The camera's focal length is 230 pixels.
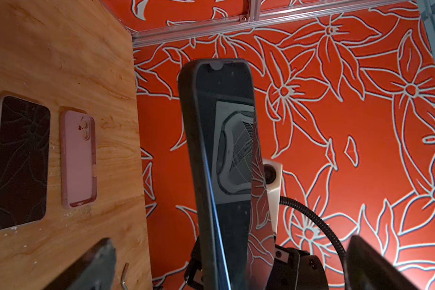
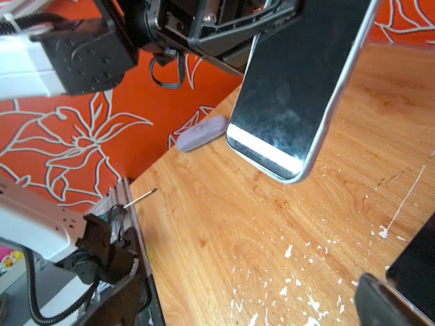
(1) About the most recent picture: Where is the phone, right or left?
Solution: right
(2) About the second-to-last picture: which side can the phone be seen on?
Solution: left
